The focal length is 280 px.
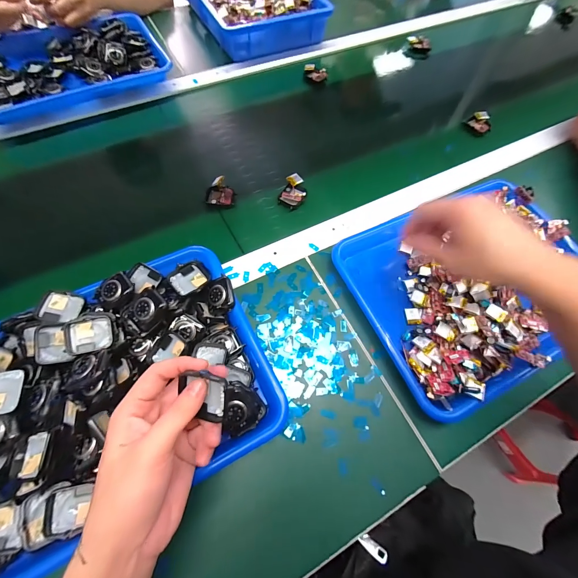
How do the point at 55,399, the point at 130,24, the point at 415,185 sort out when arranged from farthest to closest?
the point at 130,24 > the point at 415,185 > the point at 55,399

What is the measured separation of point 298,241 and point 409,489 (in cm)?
32.5

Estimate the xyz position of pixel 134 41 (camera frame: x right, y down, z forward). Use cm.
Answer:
(-29.3, -46.9, 52.9)

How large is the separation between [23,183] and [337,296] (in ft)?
2.988

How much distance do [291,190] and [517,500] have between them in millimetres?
1145

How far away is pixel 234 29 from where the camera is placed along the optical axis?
0.533m

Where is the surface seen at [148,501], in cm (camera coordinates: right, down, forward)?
(-9.3, 14.0, 18.4)

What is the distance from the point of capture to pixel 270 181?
18.04 inches

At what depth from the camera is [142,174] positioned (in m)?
0.970

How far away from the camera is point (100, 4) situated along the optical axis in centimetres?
53.3

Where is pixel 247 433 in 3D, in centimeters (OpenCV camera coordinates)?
(-4.2, 14.9, 28.9)

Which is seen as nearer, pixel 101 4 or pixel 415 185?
pixel 415 185

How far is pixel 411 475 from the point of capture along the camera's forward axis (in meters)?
0.298

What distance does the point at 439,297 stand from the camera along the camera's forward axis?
37.0 centimetres

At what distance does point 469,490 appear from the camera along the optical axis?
3.125 feet

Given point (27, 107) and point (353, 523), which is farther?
point (27, 107)

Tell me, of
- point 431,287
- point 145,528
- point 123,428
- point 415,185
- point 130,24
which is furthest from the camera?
point 130,24

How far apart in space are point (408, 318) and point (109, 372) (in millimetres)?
347

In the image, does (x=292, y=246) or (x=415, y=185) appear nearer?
(x=292, y=246)

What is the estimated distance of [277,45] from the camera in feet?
1.893

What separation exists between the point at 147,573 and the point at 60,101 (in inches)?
26.06

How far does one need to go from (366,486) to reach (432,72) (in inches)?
53.21

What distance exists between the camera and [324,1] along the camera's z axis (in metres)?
0.584
